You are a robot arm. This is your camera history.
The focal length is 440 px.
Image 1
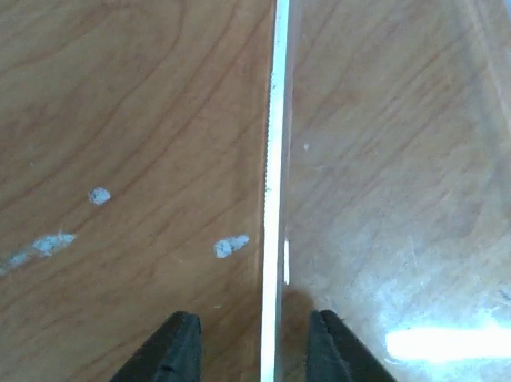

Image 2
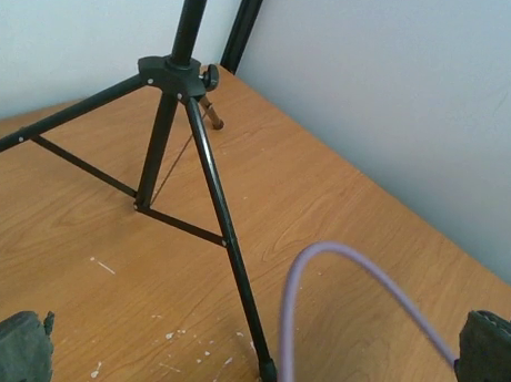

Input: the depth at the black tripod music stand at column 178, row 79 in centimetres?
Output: roughly 38.8 centimetres
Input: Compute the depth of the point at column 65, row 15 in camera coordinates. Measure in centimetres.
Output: roughly 56.1 centimetres
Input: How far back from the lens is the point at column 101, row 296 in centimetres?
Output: roughly 46.1 centimetres
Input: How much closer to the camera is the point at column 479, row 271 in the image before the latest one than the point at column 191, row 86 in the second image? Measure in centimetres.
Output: 29.5 centimetres
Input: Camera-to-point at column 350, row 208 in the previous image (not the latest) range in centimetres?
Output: roughly 9.8 centimetres
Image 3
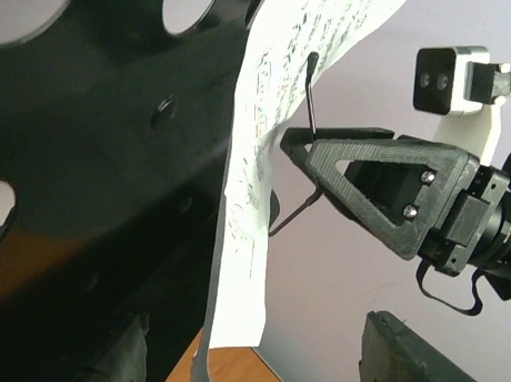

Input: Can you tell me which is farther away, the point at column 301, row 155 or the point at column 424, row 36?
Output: the point at column 424, row 36
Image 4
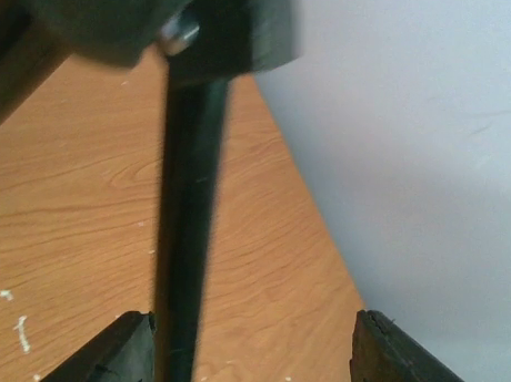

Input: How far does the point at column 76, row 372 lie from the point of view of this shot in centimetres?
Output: roughly 6.6 centimetres
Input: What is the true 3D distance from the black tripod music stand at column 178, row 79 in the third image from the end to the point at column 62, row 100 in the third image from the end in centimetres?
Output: roughly 35.4 centimetres
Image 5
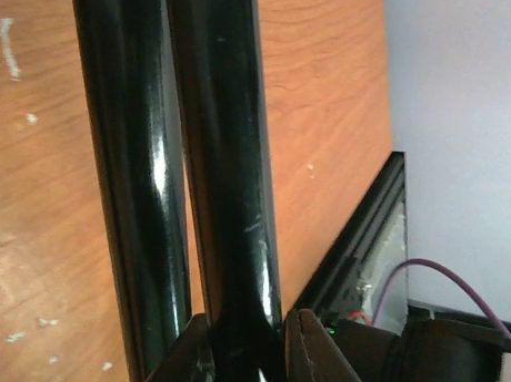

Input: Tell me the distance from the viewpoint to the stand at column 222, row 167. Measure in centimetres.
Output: roughly 6.4 centimetres
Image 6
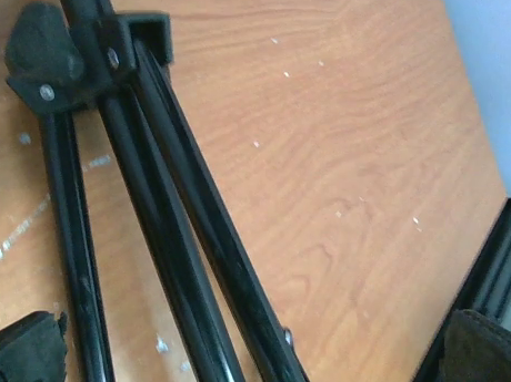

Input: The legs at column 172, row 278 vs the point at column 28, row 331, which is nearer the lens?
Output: the point at column 28, row 331
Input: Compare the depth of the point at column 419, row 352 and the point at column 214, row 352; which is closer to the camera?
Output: the point at column 214, row 352
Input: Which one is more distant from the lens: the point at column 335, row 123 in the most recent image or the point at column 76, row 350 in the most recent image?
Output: the point at column 335, row 123 in the most recent image
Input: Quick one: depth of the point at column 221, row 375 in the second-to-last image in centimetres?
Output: roughly 7.6 centimetres
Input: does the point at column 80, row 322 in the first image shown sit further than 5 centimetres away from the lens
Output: yes
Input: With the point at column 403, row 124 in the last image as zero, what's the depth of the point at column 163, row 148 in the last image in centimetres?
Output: roughly -24.0 centimetres
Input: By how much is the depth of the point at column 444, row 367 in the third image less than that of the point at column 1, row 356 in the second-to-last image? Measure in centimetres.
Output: 8.6 centimetres
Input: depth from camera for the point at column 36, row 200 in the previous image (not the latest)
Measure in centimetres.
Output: roughly 15.7 centimetres
